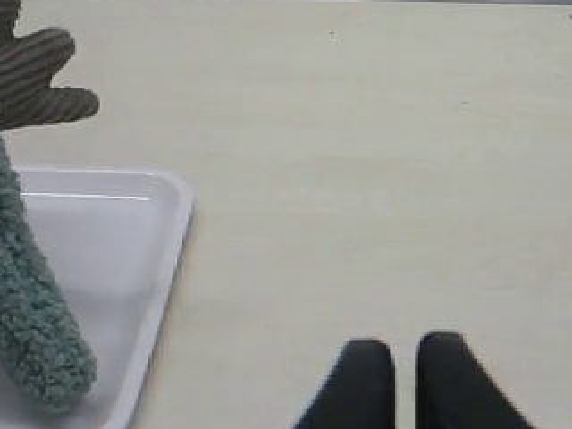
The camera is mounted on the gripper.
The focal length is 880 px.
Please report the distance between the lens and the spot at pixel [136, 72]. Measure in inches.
24.8 inches.

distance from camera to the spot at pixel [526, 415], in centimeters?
36.3 centimeters.

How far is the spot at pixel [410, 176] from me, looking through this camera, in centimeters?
51.1 centimeters.

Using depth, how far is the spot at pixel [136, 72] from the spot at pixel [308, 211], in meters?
0.211 meters.

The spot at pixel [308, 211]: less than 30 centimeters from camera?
No.

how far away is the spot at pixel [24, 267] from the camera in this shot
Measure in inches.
14.0 inches.

